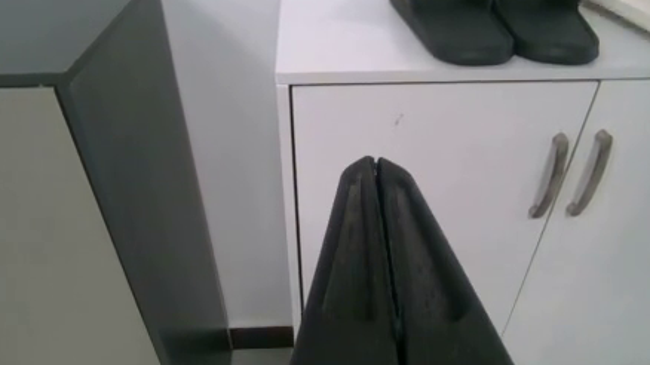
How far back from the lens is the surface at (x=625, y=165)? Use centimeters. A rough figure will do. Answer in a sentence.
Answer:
In camera coordinates, the surface at (x=625, y=165) has a depth of 33 centimeters.
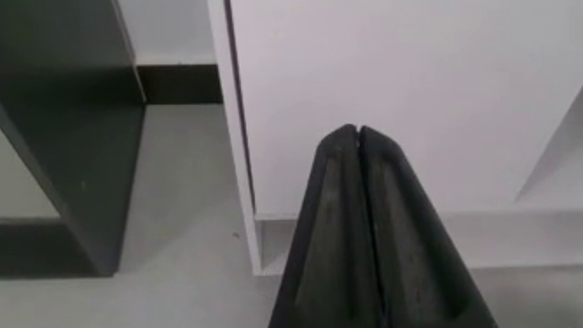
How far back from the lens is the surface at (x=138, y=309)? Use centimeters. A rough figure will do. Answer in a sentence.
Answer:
In camera coordinates, the surface at (x=138, y=309) has a depth of 57 centimeters.
